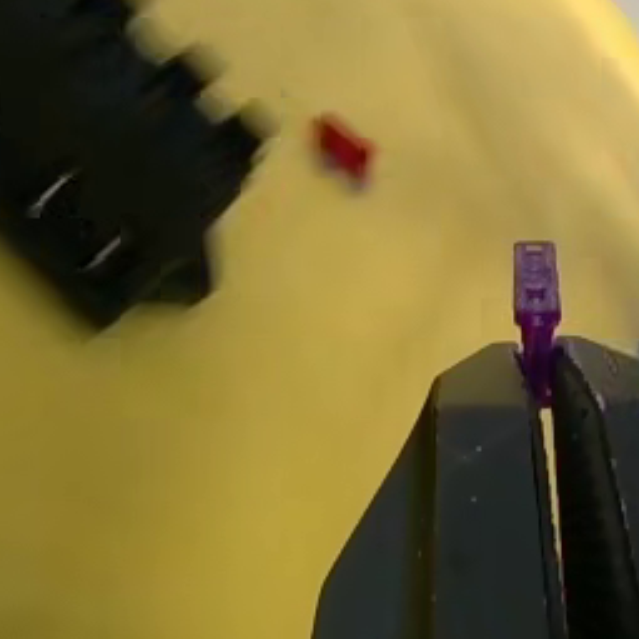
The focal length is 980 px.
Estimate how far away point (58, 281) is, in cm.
17.6
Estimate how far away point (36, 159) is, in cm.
17.2
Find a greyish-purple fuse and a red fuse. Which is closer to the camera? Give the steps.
Greyish-purple fuse: pixel (532, 286), depth ~ 10.0 cm
Red fuse: pixel (344, 149), depth ~ 27.2 cm
Compare the depths: 10.0 < 27.2
Answer: greyish-purple fuse
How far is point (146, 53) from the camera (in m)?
0.19
